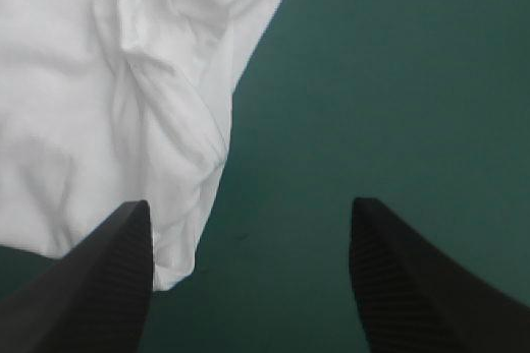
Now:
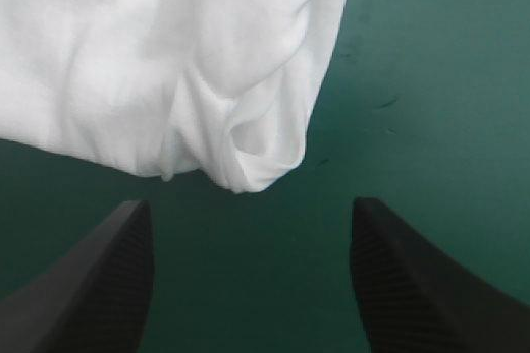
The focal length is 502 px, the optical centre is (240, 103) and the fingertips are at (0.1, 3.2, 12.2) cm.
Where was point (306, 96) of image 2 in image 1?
[196, 232]
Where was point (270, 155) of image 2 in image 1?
[174, 267]
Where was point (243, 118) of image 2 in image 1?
[163, 244]
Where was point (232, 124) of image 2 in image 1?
[157, 247]
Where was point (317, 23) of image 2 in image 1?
[205, 192]
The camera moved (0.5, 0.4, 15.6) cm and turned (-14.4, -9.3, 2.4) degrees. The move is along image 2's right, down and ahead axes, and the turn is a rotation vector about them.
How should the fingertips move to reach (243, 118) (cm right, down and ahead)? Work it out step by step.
Same point in image 1: (163, 244)
Lens distortion: small
Corrected for the turn = (163, 244) rotated by (14.4, 9.3, -2.4) degrees = (250, 115)
Disparity in x = 250 - 243 = 7 px, too small to triangulate
Estimated depth ≈ 17.4 cm
Right of the camera = (x - centre x) × depth / focal length = (243 - 240) × 17.4 / 502 = 0.1 cm
Down from the camera = (y - centre y) × depth / focal length = (118 - 103) × 17.4 / 502 = 0.5 cm
From the fingertips = (right, down, depth) - fingertips = (0.1, 0.5, 17.4) - (0.1, 3.2, 12.2) = (0.0, -2.7, 5.2) cm
Would closing now pinch that exact spot? no
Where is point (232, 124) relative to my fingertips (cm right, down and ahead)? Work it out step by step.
Same point in image 1: (157, 247)
Lens distortion: small, but the point shifts too little to triangulate reliably
Estimated depth ≈ 17.4 cm
Right of the camera = (x - centre x) × depth / focal length = (232 - 240) × 17.4 / 502 = -0.3 cm
Down from the camera = (y - centre y) × depth / focal length = (124 - 103) × 17.4 / 502 = 0.7 cm
From the fingertips = (right, down, depth) - fingertips = (-0.3, 0.7, 17.4) - (0.1, 3.2, 12.2) = (-0.4, -2.5, 5.2) cm
Would closing now pinch that exact spot? no
